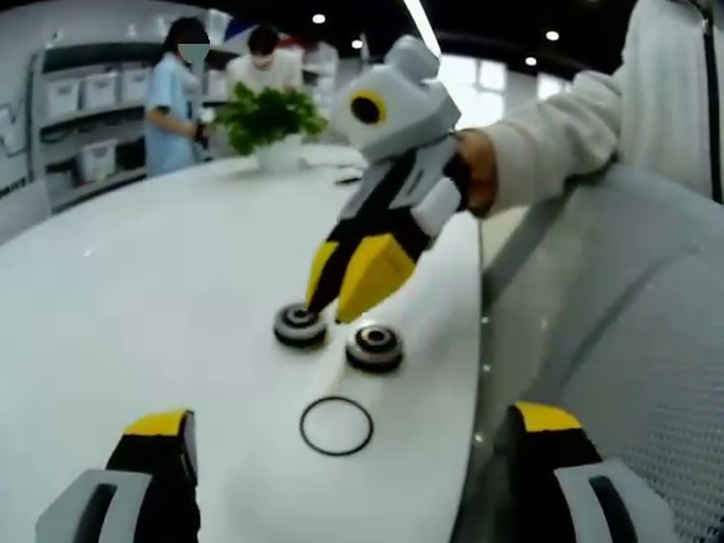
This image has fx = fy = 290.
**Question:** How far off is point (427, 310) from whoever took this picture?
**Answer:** About 269 mm.

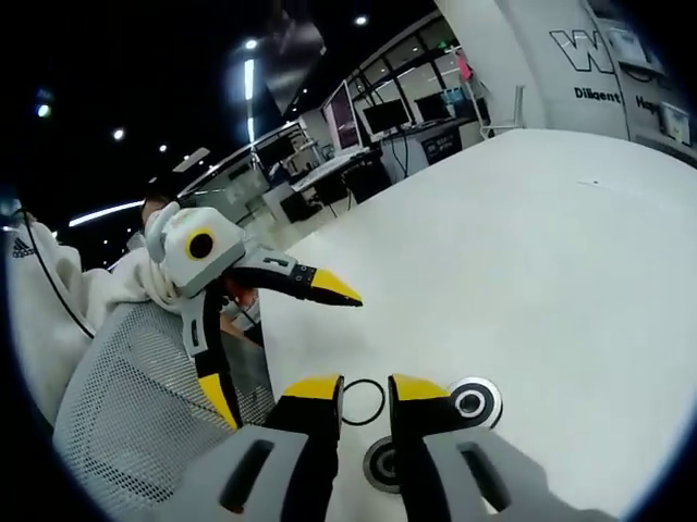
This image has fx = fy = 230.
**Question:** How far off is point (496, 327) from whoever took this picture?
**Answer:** About 165 mm.

